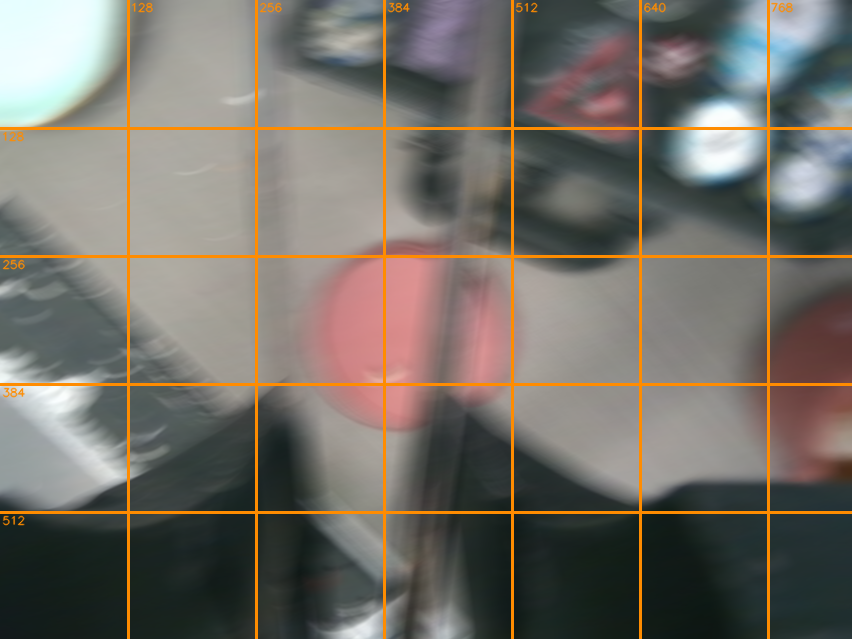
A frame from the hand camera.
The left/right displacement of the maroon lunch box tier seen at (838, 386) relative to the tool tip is 24.1 centimetres right.
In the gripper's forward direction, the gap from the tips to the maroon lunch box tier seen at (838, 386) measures 8.2 centimetres.
